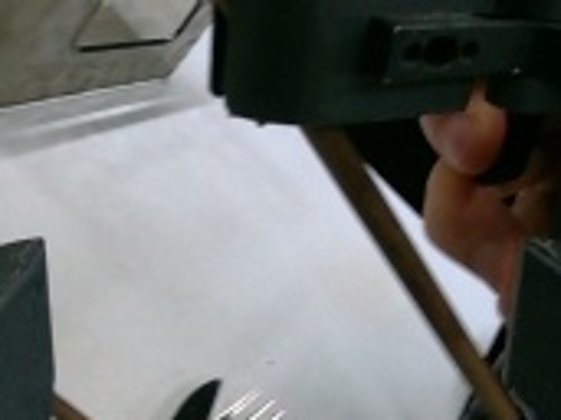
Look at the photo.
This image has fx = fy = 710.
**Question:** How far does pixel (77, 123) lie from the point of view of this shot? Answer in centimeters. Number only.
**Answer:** 32.2

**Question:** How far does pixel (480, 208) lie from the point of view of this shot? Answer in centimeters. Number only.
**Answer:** 17.4

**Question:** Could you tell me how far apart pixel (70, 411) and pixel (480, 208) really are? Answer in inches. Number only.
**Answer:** 5.1

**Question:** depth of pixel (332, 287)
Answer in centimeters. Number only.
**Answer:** 37.6

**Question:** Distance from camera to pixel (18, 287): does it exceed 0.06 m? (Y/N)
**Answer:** Y

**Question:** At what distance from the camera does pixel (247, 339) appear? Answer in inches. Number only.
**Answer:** 11.9

